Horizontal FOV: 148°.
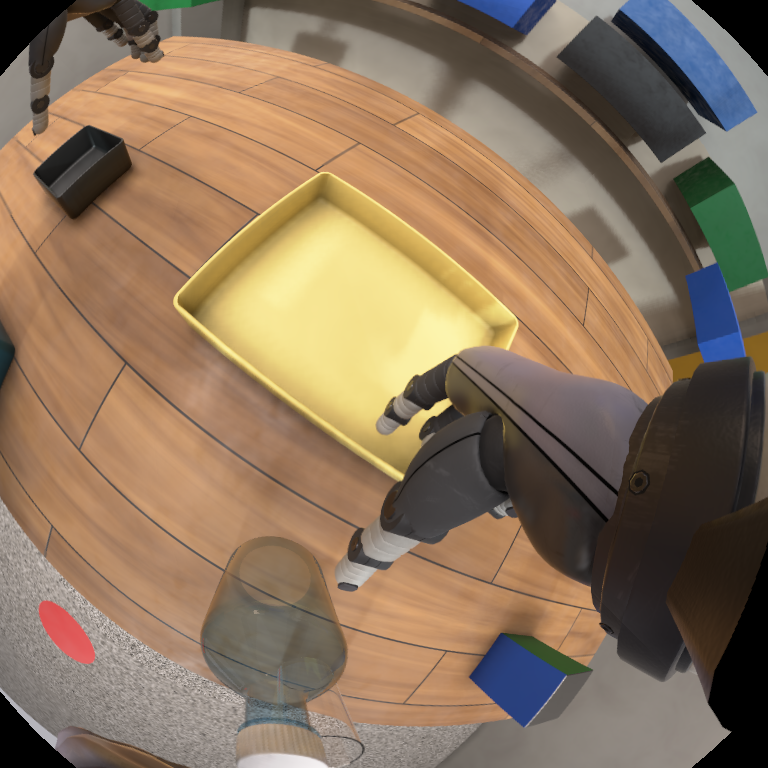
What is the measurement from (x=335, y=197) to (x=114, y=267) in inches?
9.89

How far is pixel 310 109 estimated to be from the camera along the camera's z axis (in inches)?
12.28

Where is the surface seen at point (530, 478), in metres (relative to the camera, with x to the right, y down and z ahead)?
(0.030, 0.020, 0.054)

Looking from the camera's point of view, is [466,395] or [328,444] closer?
[466,395]

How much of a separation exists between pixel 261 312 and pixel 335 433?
0.422 feet

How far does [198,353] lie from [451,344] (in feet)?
0.800

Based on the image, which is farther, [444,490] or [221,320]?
[221,320]

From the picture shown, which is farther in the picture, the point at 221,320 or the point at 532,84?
the point at 532,84

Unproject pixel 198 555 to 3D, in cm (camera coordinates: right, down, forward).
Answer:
(-16.0, 14.8, 19.1)

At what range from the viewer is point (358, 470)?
25.1 centimetres

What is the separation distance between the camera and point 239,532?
208mm

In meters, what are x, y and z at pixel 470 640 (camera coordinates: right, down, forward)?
(0.104, 0.308, 0.251)

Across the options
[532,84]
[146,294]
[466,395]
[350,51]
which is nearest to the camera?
[466,395]

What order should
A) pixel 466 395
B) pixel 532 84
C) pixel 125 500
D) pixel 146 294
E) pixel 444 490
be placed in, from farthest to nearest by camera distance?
pixel 532 84, pixel 146 294, pixel 125 500, pixel 466 395, pixel 444 490

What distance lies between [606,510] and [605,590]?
0.56 inches

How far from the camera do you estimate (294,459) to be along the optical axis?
9.27 inches

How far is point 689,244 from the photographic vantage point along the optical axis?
33.35 inches

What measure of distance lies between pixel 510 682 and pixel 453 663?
77 mm

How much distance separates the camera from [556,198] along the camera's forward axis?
1453 mm

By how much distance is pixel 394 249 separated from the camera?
0.296 meters

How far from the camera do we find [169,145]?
9.17 inches

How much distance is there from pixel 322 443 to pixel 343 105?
1.705 feet

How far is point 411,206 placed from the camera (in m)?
0.324
